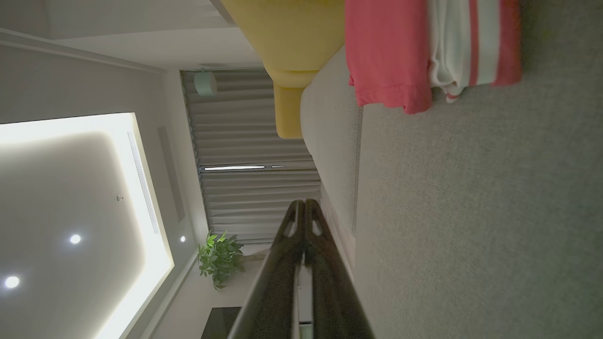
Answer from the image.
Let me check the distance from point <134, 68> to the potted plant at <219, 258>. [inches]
Approx. 103.6 inches
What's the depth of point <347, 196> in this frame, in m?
Approx. 0.627 metres
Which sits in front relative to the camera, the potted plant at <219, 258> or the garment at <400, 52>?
The garment
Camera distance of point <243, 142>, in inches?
Approx. 146.1 inches
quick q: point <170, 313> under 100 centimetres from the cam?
No
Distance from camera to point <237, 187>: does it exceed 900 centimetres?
No
